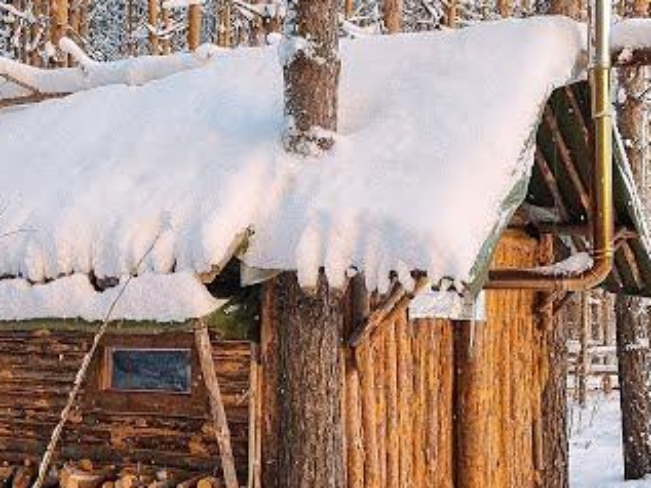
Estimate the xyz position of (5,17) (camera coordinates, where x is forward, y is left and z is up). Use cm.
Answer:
(2593, 873, 619)

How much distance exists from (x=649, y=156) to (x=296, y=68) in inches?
919

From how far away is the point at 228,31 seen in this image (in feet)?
77.2

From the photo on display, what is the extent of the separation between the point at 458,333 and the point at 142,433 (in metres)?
2.77

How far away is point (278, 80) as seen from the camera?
346 inches

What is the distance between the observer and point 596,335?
2832cm

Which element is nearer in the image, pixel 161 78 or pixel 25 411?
pixel 25 411

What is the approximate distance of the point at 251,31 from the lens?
86.2 feet

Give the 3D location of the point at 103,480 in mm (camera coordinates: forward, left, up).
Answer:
(7130, 1692, -1811)

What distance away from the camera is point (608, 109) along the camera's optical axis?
7274 millimetres

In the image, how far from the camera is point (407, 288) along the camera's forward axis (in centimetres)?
583

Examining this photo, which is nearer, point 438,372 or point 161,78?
point 438,372

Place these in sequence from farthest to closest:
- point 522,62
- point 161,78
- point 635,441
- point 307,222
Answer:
point 635,441, point 161,78, point 522,62, point 307,222

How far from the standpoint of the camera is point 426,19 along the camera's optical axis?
26879 mm

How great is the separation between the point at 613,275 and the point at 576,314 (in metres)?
18.5

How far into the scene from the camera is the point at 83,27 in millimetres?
21606

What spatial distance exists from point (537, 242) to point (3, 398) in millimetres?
5066

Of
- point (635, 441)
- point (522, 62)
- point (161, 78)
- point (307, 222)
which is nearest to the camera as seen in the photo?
point (307, 222)

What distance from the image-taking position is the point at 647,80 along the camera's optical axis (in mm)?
13570

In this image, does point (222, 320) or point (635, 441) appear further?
point (635, 441)

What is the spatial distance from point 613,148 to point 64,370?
15.2 feet

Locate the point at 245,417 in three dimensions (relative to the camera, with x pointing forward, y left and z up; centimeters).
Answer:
(667, 56, -122)

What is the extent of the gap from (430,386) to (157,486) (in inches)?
92.6
